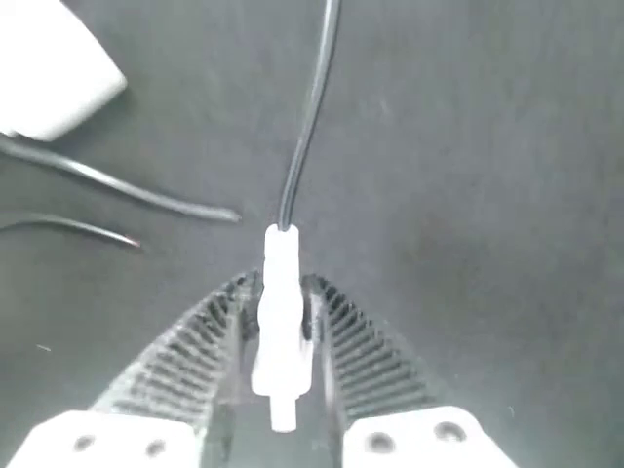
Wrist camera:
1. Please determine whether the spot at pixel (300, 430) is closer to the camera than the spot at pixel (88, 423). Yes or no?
no
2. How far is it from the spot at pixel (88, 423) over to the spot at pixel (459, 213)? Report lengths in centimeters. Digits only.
17.2
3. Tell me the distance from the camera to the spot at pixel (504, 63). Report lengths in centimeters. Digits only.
20.2
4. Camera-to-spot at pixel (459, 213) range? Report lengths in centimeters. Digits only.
20.4
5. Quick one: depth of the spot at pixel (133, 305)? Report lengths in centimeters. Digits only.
20.3
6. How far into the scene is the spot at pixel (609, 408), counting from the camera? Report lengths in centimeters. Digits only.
20.8
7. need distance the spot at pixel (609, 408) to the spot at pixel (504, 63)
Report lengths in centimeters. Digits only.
16.8
